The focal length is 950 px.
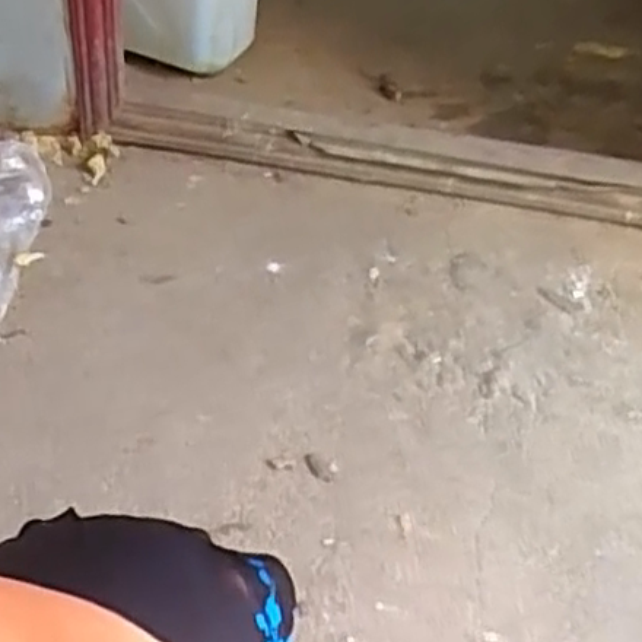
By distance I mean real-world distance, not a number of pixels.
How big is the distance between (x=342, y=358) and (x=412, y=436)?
4.78 inches

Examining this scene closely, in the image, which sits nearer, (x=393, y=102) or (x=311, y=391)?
(x=311, y=391)

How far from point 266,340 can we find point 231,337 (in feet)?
0.131

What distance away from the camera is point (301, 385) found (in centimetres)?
103.4

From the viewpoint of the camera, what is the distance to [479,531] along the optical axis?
0.948m

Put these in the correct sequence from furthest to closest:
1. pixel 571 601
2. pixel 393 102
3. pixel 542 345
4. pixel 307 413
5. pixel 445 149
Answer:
pixel 393 102 → pixel 445 149 → pixel 542 345 → pixel 307 413 → pixel 571 601

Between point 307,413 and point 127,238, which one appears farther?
point 127,238

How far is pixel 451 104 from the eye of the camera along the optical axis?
143.7 centimetres

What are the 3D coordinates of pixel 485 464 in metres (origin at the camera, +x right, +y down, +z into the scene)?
(0.166, 0.146, 1.009)

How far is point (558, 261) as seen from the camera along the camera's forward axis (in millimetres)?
1226

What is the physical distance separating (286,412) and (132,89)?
54.7cm

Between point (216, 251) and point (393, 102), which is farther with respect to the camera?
point (393, 102)

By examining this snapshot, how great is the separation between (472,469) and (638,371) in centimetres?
25.5

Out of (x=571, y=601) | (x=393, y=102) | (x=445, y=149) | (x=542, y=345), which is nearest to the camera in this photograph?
(x=571, y=601)

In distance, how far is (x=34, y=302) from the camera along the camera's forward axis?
1.094m

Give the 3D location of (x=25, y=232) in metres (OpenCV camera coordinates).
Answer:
(-0.358, -0.107, 1.117)

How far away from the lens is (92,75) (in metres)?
1.179

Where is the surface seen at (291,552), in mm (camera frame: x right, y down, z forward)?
(-30, 216, 913)

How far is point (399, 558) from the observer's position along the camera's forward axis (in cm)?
92.1

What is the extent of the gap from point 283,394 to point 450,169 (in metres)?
0.415

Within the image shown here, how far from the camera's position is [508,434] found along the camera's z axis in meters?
1.038

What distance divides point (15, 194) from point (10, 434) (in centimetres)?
33.6

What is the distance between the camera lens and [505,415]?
105.4 cm
